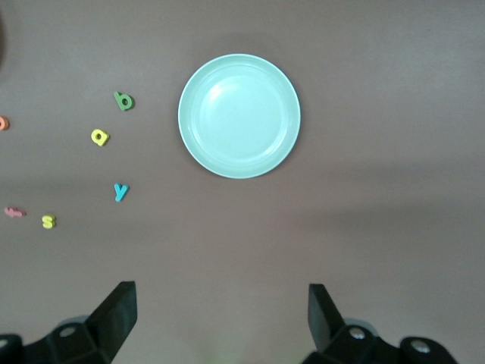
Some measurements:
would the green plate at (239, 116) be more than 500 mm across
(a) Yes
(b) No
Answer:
b
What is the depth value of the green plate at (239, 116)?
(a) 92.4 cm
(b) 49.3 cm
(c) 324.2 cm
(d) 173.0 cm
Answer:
b
